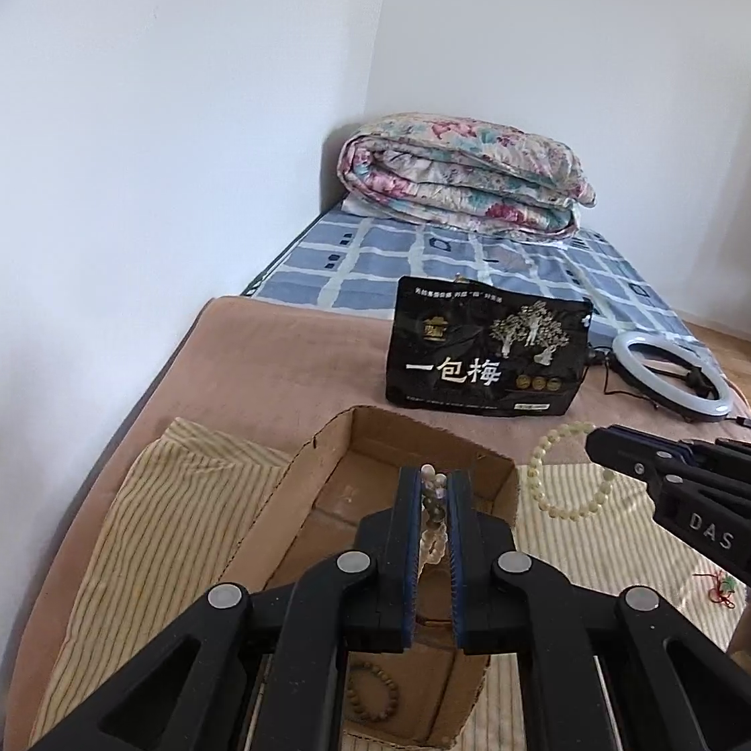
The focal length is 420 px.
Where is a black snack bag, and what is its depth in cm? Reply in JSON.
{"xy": [487, 349], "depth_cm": 47.5}
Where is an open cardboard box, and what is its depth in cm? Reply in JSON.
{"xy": [500, 473], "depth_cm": 36.8}
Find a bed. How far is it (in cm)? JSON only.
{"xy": [295, 356], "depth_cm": 52.5}
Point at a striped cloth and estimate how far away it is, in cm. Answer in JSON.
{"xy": [161, 557], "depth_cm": 26.7}
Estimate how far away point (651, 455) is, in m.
0.17
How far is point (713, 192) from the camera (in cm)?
143.3
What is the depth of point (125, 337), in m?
0.37
